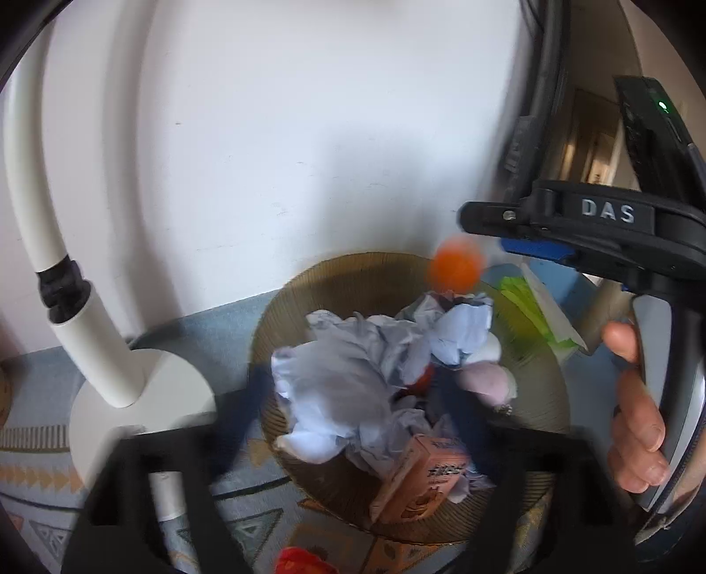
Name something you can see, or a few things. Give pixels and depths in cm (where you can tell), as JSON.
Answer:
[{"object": "pink box", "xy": [424, 473]}, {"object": "white lamp", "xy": [133, 398], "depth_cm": 15.8}, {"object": "orange ball", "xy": [455, 267]}, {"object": "round woven basket", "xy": [283, 318], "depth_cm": 20.5}]

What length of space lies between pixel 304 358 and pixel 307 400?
0.088ft

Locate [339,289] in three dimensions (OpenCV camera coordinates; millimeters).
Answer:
(-10, -6, 261)

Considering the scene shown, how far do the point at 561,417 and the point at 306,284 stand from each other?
0.24 m

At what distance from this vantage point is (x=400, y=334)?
16.8cm

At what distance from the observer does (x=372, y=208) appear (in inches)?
10.79

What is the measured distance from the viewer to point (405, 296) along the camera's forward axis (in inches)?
11.48

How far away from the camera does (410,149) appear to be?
24.5 cm

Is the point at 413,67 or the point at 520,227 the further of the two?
the point at 413,67

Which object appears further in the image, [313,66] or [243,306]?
[243,306]

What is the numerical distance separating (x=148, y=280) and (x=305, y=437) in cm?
20.3

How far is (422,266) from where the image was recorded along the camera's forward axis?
0.28 meters

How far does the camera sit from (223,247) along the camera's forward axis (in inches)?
8.92

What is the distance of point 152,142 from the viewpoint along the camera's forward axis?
0.14 meters

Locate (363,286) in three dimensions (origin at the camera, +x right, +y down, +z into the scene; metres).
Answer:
(0.014, -0.009, 0.277)

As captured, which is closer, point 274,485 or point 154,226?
point 274,485

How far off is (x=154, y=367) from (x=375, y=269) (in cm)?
23.6

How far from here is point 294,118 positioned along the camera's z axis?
18.3 cm
